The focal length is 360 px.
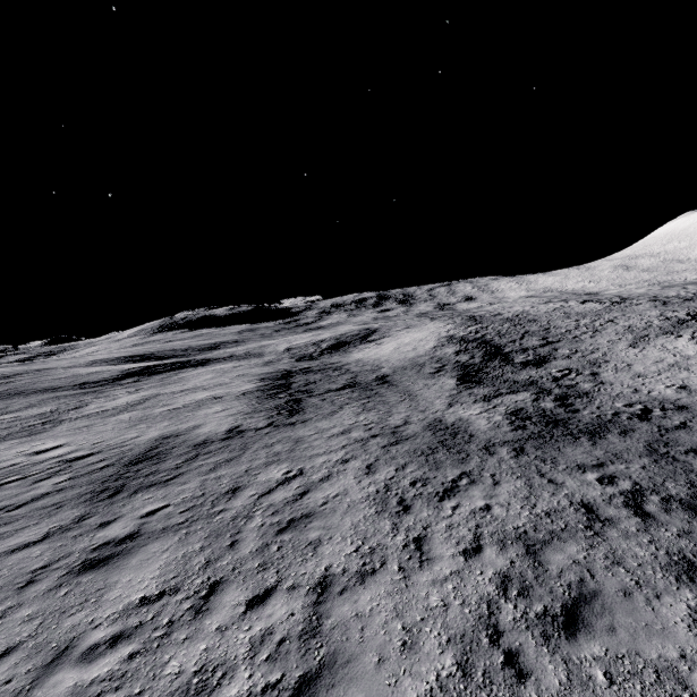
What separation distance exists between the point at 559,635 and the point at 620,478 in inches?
237

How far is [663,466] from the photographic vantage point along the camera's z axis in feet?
33.5

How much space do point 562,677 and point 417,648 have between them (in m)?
1.85

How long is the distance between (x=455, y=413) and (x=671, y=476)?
8279mm

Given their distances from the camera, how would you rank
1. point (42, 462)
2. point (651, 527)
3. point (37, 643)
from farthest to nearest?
point (42, 462) → point (651, 527) → point (37, 643)

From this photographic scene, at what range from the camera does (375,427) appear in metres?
15.5

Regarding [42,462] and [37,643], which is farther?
[42,462]

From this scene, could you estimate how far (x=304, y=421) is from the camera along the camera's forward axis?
17.5 meters

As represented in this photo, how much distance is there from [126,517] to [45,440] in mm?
12512

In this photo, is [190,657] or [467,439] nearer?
[190,657]

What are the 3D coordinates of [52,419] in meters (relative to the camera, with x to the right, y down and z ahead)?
(-18.37, 4.48, 22.51)

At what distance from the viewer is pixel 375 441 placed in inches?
547

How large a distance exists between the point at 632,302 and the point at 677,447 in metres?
46.3

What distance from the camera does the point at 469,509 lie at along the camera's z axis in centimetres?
877

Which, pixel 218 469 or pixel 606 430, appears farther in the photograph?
pixel 606 430

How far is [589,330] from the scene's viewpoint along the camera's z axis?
113 feet

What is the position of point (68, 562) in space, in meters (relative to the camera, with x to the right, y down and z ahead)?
(-6.26, 4.80, 8.14)

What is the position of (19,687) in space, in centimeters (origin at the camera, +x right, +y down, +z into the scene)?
(-471, 487, 524)

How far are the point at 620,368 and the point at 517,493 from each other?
18.8m

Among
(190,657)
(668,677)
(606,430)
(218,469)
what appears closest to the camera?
(668,677)

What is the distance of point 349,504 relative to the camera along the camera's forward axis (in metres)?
9.48

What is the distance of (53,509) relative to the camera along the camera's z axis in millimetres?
10849

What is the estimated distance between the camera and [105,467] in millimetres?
13891
